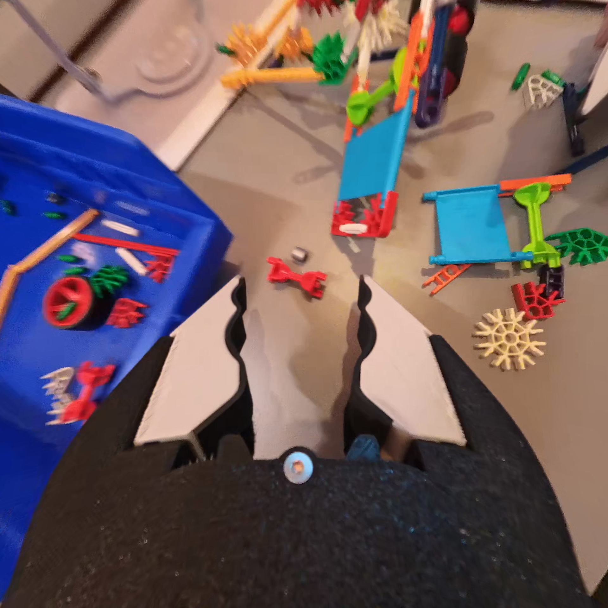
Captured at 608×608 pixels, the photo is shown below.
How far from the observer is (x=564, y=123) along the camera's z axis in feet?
0.597

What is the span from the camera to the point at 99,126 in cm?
10.8

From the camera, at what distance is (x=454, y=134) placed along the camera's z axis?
7.62 inches

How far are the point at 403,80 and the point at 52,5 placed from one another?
1.479ft

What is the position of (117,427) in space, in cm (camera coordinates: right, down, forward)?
(-4.6, 3.0, 6.2)

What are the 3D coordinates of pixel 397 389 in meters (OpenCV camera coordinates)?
(0.026, 0.024, 0.071)

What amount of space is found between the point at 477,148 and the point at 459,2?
0.276ft

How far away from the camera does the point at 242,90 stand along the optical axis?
0.760 ft

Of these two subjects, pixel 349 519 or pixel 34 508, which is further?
pixel 34 508

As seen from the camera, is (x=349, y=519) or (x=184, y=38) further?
(x=184, y=38)

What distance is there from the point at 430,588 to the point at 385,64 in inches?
11.99

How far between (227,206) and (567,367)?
0.854ft

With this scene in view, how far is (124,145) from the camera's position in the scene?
0.109 meters

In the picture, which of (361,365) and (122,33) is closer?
(361,365)

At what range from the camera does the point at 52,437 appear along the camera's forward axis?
0.636 feet

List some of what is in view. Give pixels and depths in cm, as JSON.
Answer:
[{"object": "blue bin", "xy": [98, 230], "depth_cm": 22.4}, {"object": "red connector", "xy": [296, 278], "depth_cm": 17.9}, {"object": "small grey spacer", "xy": [300, 255], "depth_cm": 18.4}, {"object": "table", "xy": [557, 418], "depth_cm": 15.1}]

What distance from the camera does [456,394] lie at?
0.231 feet

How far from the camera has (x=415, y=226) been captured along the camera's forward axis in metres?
0.185
